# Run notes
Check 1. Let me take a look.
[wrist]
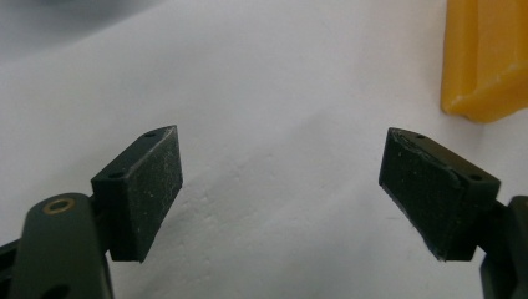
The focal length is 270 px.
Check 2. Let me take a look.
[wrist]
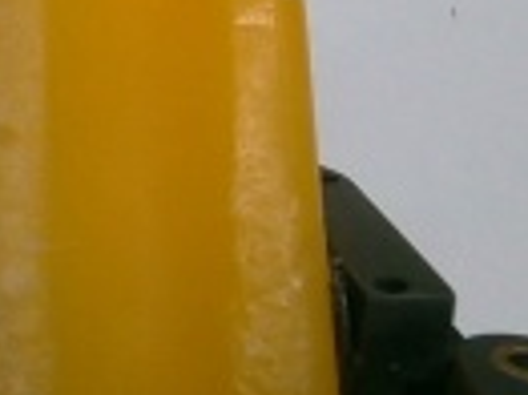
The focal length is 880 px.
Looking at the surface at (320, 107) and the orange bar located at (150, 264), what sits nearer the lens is the orange bar located at (150, 264).
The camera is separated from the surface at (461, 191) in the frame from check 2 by 27 cm.
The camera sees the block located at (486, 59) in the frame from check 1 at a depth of 14 cm.
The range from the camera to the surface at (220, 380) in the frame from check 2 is 7 cm.
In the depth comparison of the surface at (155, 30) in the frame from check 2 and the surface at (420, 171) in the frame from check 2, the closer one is the surface at (155, 30) in the frame from check 2.
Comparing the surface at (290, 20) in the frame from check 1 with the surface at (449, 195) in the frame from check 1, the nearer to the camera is the surface at (449, 195) in the frame from check 1.
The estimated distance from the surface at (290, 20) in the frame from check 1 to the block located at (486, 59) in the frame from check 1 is 11 cm.
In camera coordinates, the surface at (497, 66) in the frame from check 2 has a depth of 29 cm.
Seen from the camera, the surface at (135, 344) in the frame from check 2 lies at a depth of 7 cm.
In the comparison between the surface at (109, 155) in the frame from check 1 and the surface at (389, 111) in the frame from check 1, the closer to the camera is the surface at (109, 155) in the frame from check 1.
